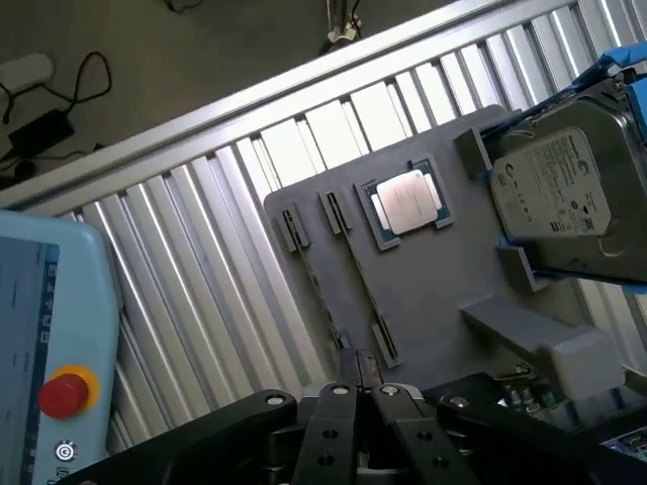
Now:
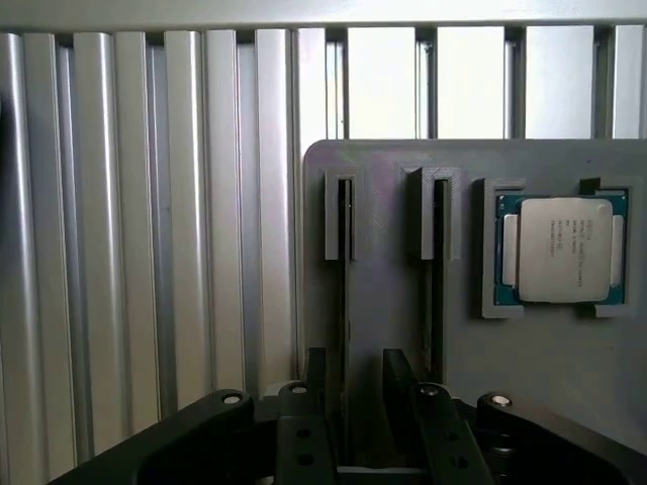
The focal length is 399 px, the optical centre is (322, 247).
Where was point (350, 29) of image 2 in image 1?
[261, 132]
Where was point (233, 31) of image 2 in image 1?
[204, 157]
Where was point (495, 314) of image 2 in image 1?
[387, 246]
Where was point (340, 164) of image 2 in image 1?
[282, 203]
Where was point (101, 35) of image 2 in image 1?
[139, 185]
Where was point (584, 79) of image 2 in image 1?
[390, 108]
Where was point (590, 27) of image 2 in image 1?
[382, 82]
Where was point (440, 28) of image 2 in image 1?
[306, 113]
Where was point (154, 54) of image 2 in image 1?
[167, 181]
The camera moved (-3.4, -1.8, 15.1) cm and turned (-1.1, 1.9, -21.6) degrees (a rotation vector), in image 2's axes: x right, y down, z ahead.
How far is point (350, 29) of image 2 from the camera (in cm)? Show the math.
Same point in image 1: (261, 132)
Lens distortion: small
Corrected for the turn = (261, 132) rotated by (1.1, -1.9, 21.6) degrees = (296, 106)
Disparity in y = 106 - 29 = 77 px
Pixels from centre = 106 - 247 = -141 px
Depth = (focal length * move down - pixels from centre * move ahead) / disparity = (399 * (-1.8) - (-141) * 15.1) / 77 = (-718.2 - (-2129.1)) / 77 = 1410.9 / 77 = 18.3 cm
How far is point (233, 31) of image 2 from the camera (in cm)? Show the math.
Same point in image 1: (204, 157)
Lens distortion: small
Corrected for the turn = (204, 157) rotated by (1.1, -1.9, 21.6) degrees = (233, 108)
Disparity in y = 108 - 31 = 77 px
Pixels from centre = 108 - 247 = -139 px
Depth = (focal length * move down - pixels from centre * move ahead) / disparity = (399 * (-1.8) - (-139) * 15.1) / 77 = (-718.2 - (-2098.9)) / 77 = 1380.7 / 77 = 17.9 cm
